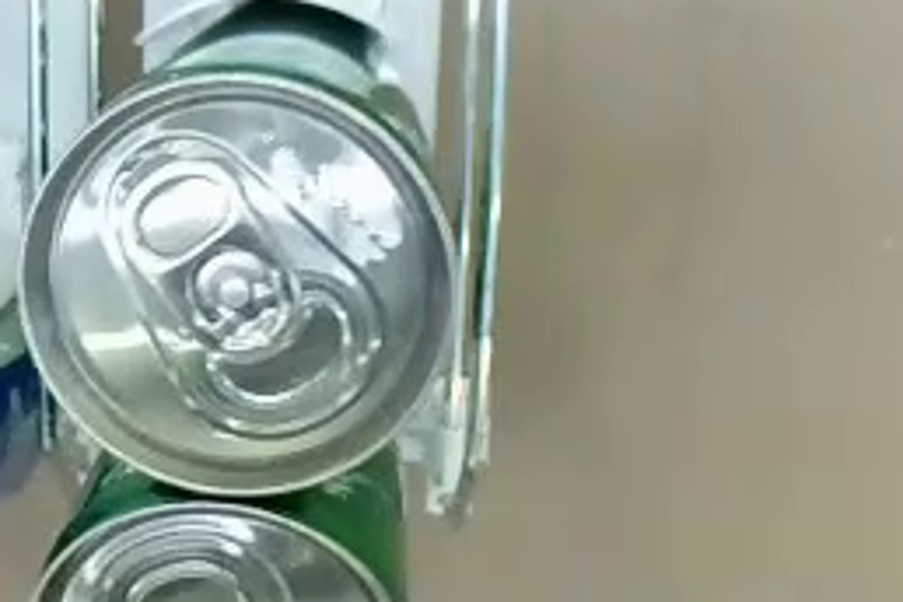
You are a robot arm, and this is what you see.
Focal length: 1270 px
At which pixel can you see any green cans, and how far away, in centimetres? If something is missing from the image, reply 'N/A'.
column 243, row 278, 14.4 cm
